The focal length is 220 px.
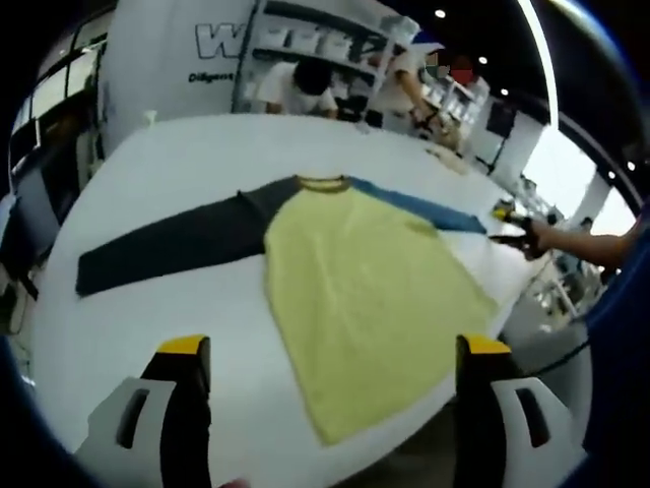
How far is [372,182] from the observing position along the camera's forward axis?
0.353 metres

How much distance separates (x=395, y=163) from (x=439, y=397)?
1.546 feet

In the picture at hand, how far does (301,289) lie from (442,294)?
22.1 centimetres

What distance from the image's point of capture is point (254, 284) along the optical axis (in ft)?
0.577

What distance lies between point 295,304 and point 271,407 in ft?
0.305

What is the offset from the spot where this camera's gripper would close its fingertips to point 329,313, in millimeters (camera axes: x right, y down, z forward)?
(2, 13, 70)

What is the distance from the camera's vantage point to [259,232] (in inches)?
8.14

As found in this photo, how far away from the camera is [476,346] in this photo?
8.4 centimetres

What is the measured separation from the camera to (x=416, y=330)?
9.07 inches

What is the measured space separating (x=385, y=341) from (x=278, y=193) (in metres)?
0.204

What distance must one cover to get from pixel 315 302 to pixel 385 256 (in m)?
0.121

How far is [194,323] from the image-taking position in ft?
0.439

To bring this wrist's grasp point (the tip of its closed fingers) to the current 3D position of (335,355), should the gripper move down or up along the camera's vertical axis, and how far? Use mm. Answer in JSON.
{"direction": "down", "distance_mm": 48}

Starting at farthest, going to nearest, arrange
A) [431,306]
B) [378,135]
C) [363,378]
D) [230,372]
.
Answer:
[378,135]
[431,306]
[363,378]
[230,372]

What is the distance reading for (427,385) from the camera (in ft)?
0.627

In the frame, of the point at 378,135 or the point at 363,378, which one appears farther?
the point at 378,135

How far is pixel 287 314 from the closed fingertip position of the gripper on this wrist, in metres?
0.062

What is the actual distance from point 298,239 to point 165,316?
15.0 centimetres

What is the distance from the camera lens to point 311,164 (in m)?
0.308

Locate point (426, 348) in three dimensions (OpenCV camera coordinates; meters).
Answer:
(0.117, 0.125, 0.222)

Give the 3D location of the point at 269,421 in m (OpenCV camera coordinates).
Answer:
(-0.046, 0.134, 0.118)

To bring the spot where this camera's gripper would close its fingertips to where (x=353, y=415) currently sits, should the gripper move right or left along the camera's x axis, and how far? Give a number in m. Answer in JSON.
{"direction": "right", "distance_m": 0.024}

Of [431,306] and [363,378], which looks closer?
[363,378]

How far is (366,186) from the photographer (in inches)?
13.22

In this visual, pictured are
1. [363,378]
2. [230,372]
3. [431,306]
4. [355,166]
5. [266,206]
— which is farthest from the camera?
[355,166]

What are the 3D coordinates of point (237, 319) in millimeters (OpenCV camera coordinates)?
(-74, 59, 153)

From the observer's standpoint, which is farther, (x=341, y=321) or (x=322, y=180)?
(x=322, y=180)
